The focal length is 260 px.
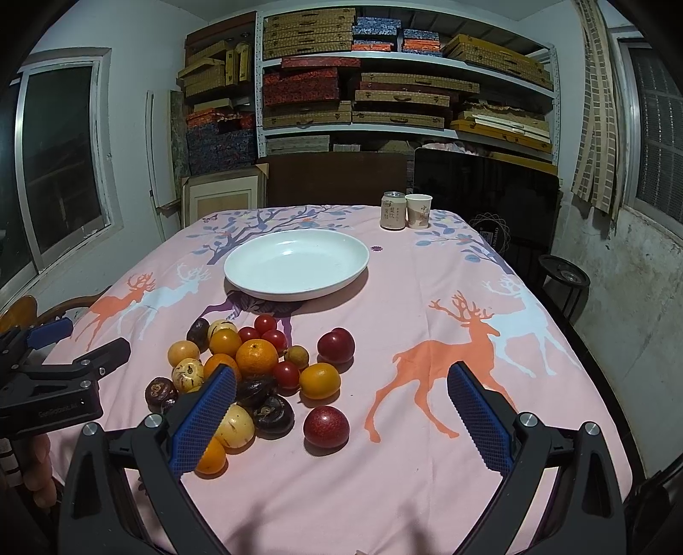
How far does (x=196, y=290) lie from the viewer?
0.428m

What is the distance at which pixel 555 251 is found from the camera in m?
1.358

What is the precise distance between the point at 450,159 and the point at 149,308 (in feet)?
4.809

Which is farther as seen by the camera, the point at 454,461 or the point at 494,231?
the point at 494,231

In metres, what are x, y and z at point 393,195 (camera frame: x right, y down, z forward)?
(0.126, -0.241, 0.625)

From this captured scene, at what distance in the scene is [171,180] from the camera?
1418 millimetres

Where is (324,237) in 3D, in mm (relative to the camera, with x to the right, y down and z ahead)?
(-41, -115, 551)

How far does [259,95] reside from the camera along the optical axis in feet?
3.970

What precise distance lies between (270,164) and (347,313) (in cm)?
140.3

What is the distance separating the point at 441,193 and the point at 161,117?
1.834 m

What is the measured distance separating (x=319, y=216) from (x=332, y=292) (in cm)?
39.0

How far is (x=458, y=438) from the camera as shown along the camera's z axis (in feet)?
0.659

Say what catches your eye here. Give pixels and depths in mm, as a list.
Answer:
- plate [297, 263]: 494 mm
- red plum [325, 426]: 192 mm

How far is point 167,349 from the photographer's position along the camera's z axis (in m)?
0.301

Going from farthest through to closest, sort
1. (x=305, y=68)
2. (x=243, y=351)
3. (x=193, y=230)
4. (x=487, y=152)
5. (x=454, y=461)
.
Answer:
(x=487, y=152)
(x=305, y=68)
(x=193, y=230)
(x=243, y=351)
(x=454, y=461)

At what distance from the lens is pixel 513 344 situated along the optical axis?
29.6cm

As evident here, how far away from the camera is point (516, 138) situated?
3.656ft

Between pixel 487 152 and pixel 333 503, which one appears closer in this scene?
pixel 333 503
